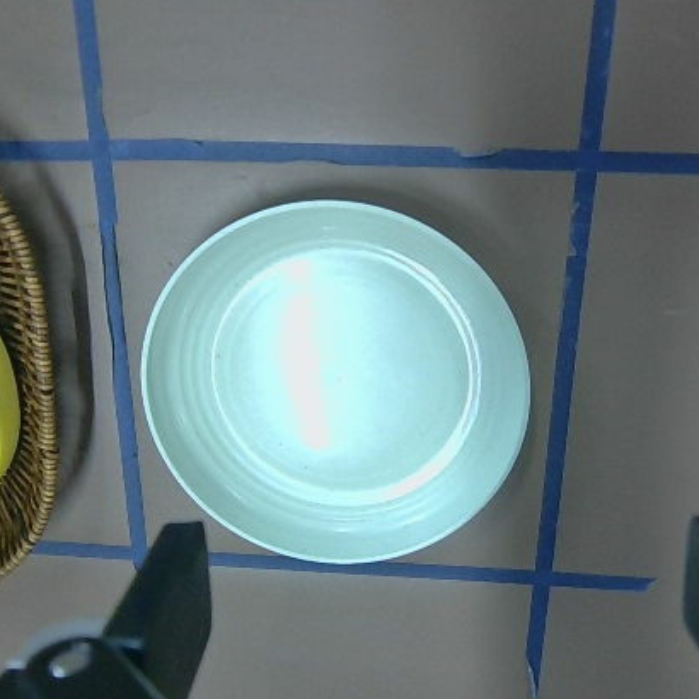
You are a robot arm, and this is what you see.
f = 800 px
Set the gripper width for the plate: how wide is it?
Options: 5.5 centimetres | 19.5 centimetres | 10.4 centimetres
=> 19.5 centimetres
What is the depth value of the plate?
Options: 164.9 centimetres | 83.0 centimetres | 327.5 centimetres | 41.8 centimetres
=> 41.8 centimetres
